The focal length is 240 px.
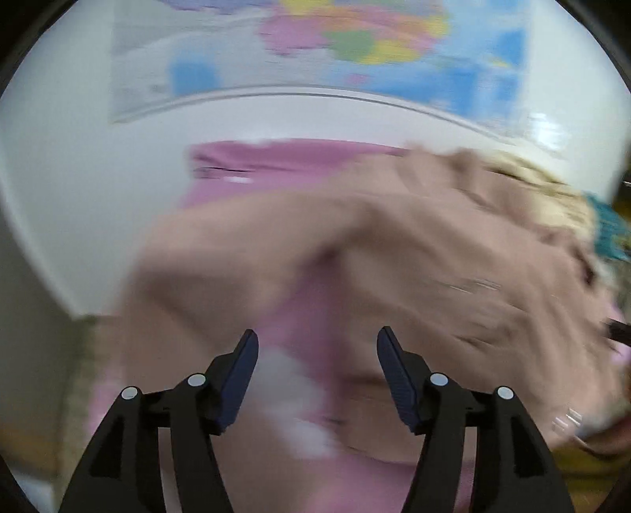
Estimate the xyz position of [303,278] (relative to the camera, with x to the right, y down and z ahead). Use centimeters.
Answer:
(-0.9, 0.7, 20.6)

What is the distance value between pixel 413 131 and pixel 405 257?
14.19 inches

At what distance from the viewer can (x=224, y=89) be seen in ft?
1.151

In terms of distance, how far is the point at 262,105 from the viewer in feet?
1.259

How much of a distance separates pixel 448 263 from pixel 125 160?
69.1cm

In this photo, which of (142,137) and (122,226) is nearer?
(142,137)

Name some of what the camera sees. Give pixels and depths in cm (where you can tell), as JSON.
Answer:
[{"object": "white wall", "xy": [79, 197]}, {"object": "beige jacket", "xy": [394, 252], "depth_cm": 22.4}]

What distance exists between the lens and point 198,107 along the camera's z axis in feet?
1.212

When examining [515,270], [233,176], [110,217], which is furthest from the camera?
[110,217]

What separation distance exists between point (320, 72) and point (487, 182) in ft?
1.251

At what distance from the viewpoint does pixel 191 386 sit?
0.227 ft

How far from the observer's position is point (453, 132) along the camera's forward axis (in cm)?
40.6

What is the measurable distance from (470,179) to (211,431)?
1.723 ft

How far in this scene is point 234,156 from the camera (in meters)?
0.435

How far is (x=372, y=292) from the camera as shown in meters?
0.193

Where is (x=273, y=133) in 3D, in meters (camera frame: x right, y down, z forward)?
(-0.083, -0.274, 0.425)

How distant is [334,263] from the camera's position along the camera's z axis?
0.714 feet
